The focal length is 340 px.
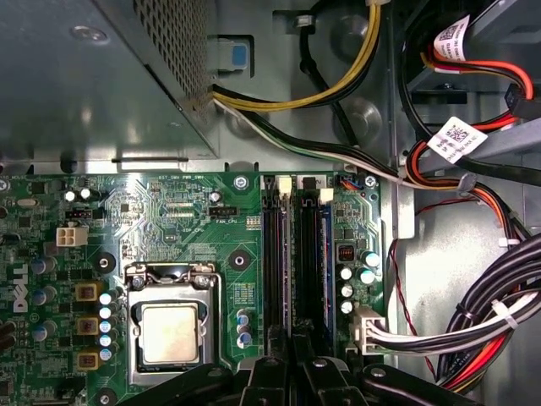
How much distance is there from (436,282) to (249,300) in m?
0.12

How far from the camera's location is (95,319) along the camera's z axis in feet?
0.58

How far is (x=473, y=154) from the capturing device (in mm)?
123

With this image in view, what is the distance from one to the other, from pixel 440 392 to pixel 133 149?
0.16m

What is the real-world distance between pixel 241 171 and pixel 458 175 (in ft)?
0.38

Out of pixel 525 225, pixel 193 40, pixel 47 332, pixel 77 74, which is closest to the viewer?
pixel 77 74

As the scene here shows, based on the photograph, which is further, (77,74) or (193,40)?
(193,40)

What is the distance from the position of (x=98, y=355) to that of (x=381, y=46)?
0.24 m

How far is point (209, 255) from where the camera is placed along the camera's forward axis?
187 mm

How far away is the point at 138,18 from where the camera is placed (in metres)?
0.07

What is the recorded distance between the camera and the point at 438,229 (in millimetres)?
206

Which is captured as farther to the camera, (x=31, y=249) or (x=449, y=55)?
(x=31, y=249)

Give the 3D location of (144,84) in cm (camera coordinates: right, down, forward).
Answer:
(-3.1, -3.1, 8.3)

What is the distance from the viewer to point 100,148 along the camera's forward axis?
0.537ft

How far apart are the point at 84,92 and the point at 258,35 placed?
0.466 feet

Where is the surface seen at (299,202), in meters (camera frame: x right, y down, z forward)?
(0.015, -0.003, 0.172)

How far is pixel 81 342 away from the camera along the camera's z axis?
183 millimetres

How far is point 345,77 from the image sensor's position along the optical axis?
0.15m

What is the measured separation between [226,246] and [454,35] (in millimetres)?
144

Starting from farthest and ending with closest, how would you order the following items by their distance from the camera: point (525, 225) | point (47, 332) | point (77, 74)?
point (47, 332)
point (525, 225)
point (77, 74)

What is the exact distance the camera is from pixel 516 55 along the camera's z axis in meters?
0.15

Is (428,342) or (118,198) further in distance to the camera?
(118,198)

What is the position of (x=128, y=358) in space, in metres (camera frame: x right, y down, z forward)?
(-0.077, 0.082, 0.181)
